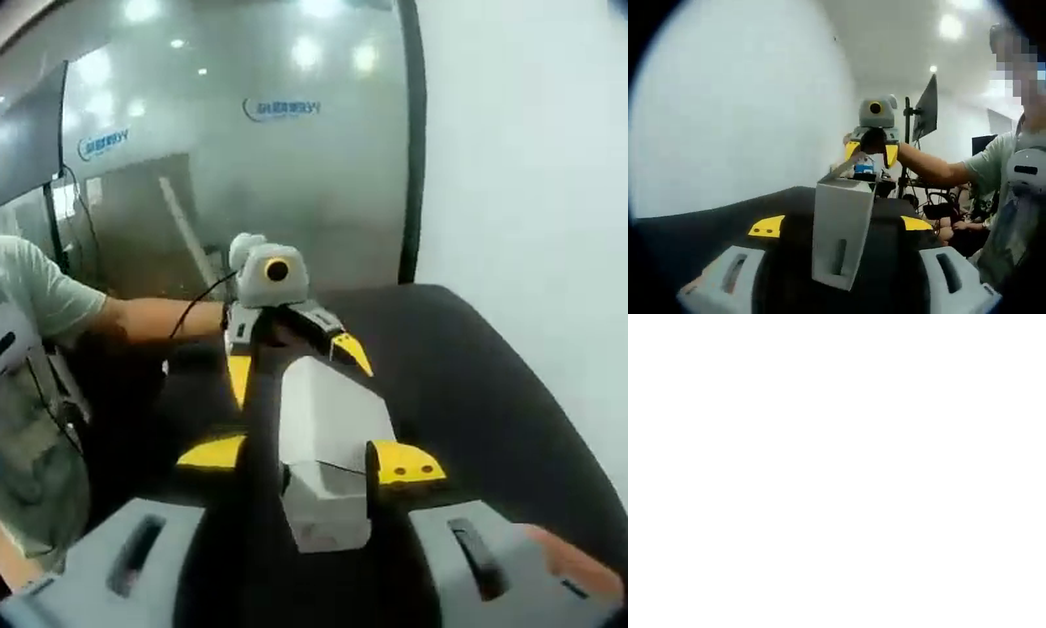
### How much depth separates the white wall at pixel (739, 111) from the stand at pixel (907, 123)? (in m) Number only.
0.514

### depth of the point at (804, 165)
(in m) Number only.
0.936

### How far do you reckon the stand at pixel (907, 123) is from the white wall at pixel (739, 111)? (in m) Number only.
1.024

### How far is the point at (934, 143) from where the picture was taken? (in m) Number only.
2.146

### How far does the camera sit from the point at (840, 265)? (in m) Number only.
0.142

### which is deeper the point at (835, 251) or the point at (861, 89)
point at (861, 89)

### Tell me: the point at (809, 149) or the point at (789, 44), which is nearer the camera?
point at (789, 44)

